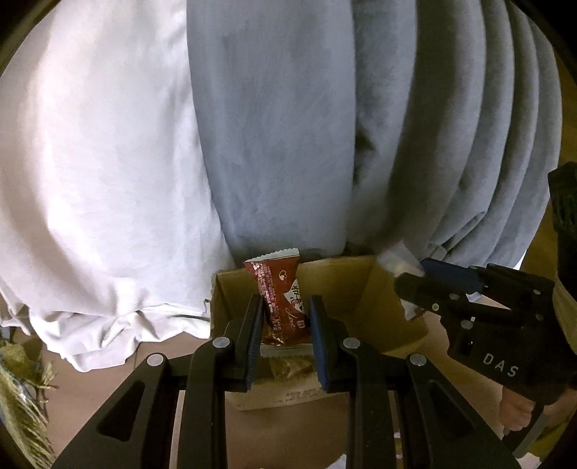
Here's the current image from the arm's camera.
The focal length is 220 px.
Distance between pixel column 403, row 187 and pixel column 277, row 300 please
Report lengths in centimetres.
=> The Euclidean distance from pixel column 403, row 187 to pixel column 277, row 300 measures 24.8 cm.
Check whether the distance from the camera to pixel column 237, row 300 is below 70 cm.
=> yes
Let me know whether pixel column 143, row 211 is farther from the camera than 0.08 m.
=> yes
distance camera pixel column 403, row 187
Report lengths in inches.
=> Pixel column 403, row 187 lies at roughly 10.5 in from the camera.
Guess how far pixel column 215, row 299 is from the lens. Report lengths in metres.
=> Pixel column 215, row 299 lies at roughly 0.244 m from the camera.
